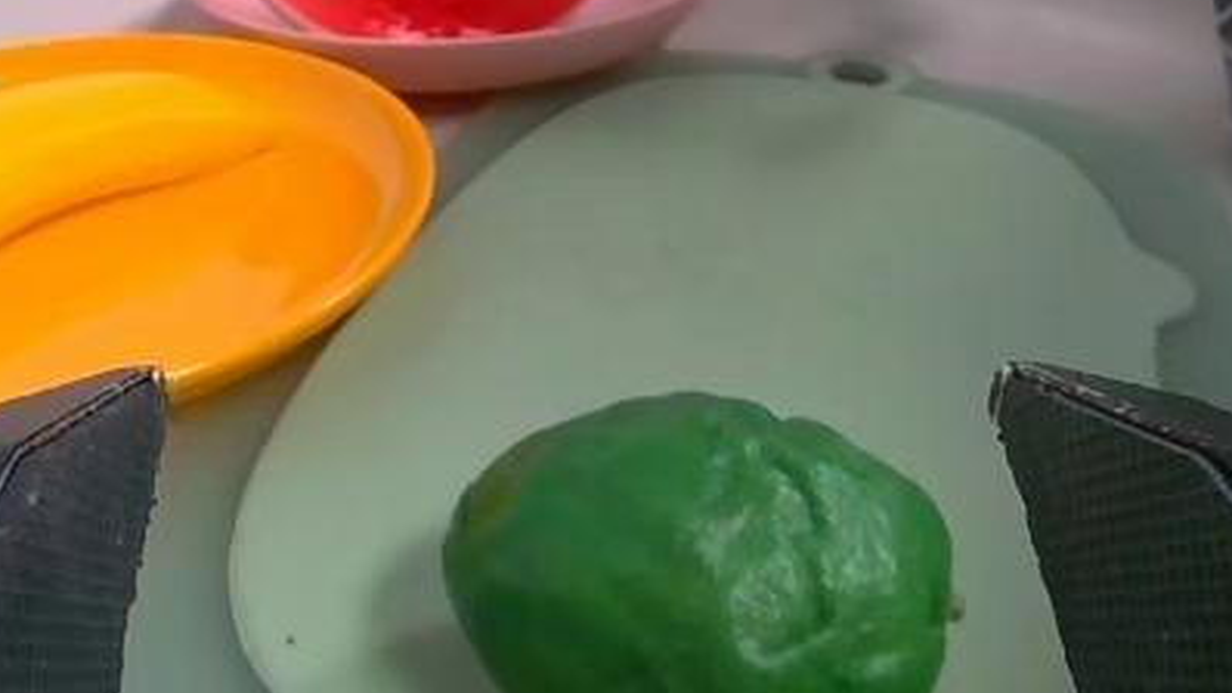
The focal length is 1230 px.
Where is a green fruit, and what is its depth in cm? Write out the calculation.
Position in the image: (698, 586)
Opposite edges: (450, 594), (951, 594)
Size in the image = 951 − 450 = 501 px
Real size ≈ 6.7 cm
Distance = focal length × real size / size in the image = 1230 × 6.7 / 501 = 16.4 cm
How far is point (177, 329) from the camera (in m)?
0.274
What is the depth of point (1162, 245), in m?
0.306
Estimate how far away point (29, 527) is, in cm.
7.4
